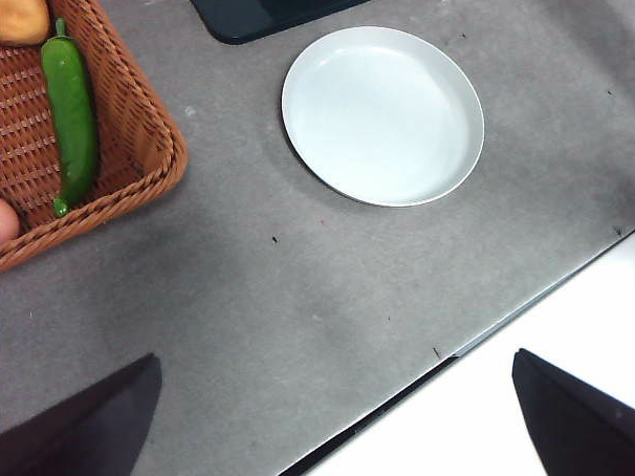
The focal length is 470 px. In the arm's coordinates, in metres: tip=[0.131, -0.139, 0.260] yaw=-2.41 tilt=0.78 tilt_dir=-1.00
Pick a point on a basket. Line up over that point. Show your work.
Basket: at (132, 113)
Where the gripper would land: (289, 425)
Offset right in the picture ≈ -0.125 m
Offset up in the picture ≈ 0.211 m
Picture right, in the arm's axes = (cos(yaw), sin(yaw)) = (cos(-2.41), sin(-2.41)) = (-0.744, -0.668)
Picture up, in the arm's axes = (-sin(yaw), cos(yaw)) = (0.668, -0.744)
Move = offset right × picture right + offset up × picture up = -0.125 × (-0.744, -0.668) + 0.211 × (0.668, -0.744) = (0.234, -0.073) m
New position = tip + move = (0.131, -0.139) + (0.234, -0.073) = (0.365, -0.212) m
Length of the move = √(0.234² + (-0.073)²) = 0.245 m
Lined up before the move (within 0.02 m)? 0.245 ≥ 0.02, so no
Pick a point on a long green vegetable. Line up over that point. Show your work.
Long green vegetable: at (74, 113)
Where the gripper would land: (289, 425)
Offset right in the picture ≈ -0.169 m
Offset up in the picture ≈ 0.215 m
Picture right, in the arm's axes = (cos(yaw), sin(yaw)) = (cos(-2.41), sin(-2.41)) = (-0.744, -0.668)
Picture up, in the arm's axes = (-sin(yaw), cos(yaw)) = (0.668, -0.744)
Move = offset right × picture right + offset up × picture up = -0.169 × (-0.744, -0.668) + 0.215 × (0.668, -0.744) = (0.269, -0.047) m
New position = tip + move = (0.131, -0.139) + (0.269, -0.047) = (0.400, -0.186) m
Length of the move = √(0.269² + (-0.047)²) = 0.273 m
Lined up before the move (within 0.02 m)? 0.273 ≥ 0.02, so no
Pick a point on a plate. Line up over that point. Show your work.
Plate: at (384, 113)
Where the gripper would land: (289, 425)
Offset right in the picture ≈ 0.077 m
Offset up in the picture ≈ 0.272 m
Picture right, in the arm's axes = (cos(yaw), sin(yaw)) = (cos(-2.41), sin(-2.41)) = (-0.744, -0.668)
Picture up, in the arm's axes = (-sin(yaw), cos(yaw)) = (0.668, -0.744)
Move = offset right × picture right + offset up × picture up = 0.077 × (-0.744, -0.668) + 0.272 × (0.668, -0.744) = (0.124, -0.254) m
New position = tip + move = (0.131, -0.139) + (0.124, -0.254) = (0.255, -0.393) m
Length of the move = √(0.124² + (-0.254)²) = 0.283 m
Lined up before the move (within 0.02 m)? 0.283 ≥ 0.02, so no
